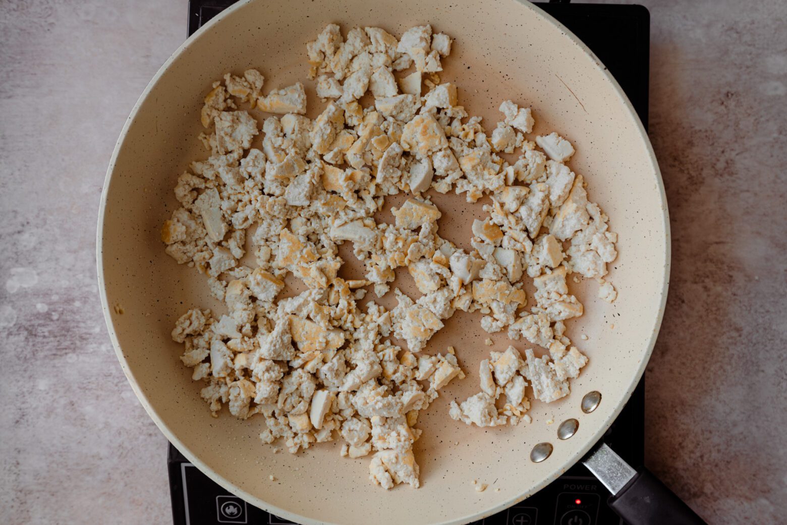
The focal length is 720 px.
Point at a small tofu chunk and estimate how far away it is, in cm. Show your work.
Location: (571, 213)
Edge pixels: (560, 239), (581, 175)
Apparent span = √((581 - 560)² + (239 - 175)²) = 67 px
Actual span ≈ 3.5 cm
Distance = focal length · actual span / apparent span = 720 · 3.5 / 67 = 37.6 cm
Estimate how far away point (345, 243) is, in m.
0.382
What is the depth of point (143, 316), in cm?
36.3
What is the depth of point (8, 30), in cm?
38.8
